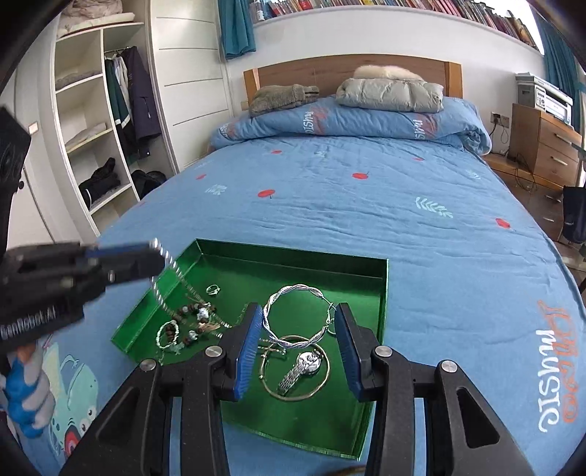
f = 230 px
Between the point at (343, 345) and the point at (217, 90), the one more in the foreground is the point at (343, 345).
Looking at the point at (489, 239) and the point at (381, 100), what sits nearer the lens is the point at (489, 239).
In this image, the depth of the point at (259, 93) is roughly 110.8 cm.
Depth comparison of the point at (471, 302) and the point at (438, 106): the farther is the point at (438, 106).
